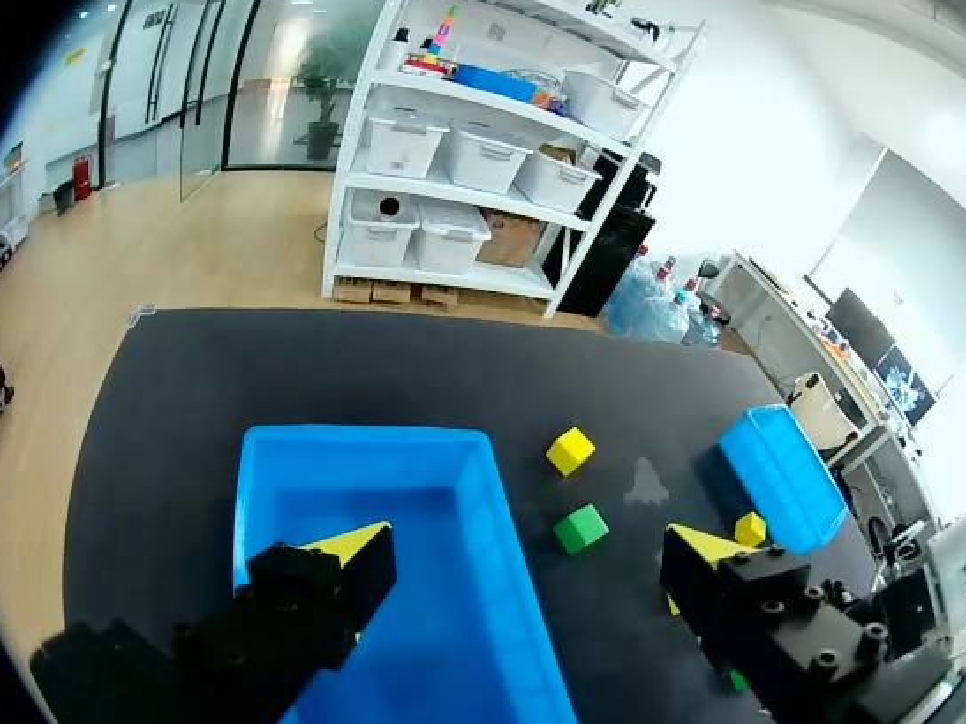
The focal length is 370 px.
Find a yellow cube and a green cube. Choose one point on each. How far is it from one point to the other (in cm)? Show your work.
Yellow cube: at (571, 449), depth ~ 34.8 cm
Green cube: at (583, 527), depth ~ 29.4 cm
Difference in the image plane ~ 5.9 cm
Depth difference = 34.8 - 29.4 = 5.4 cm
Total distance = sqrt(difference in the image plane**2 + depth difference**2) = sqrt(5.9**2 + 5.4**2) = 8.0 cm
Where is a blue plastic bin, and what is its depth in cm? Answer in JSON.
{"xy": [779, 467], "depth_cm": 40.5}
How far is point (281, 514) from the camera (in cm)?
22.0
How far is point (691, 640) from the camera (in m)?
0.277
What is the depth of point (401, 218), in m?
1.255
